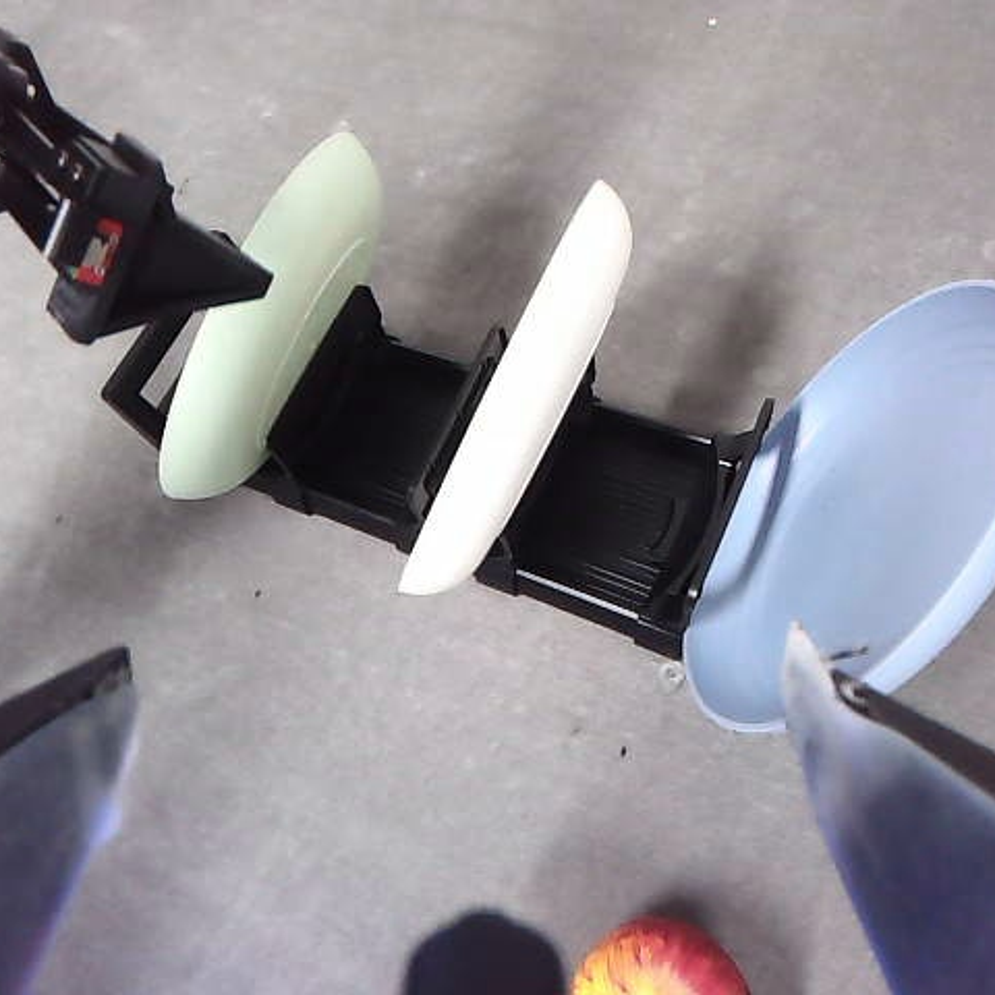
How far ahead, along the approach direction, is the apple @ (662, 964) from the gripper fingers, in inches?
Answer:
5.8 in more.
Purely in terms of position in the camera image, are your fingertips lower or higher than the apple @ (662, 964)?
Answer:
In the camera image, the fingertips appear higher than the apple @ (662, 964).
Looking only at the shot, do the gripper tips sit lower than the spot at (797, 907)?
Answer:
No.
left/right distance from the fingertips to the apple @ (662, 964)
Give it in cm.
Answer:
I'd say 7.2 cm to the right.
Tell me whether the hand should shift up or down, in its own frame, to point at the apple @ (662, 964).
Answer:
Move down.
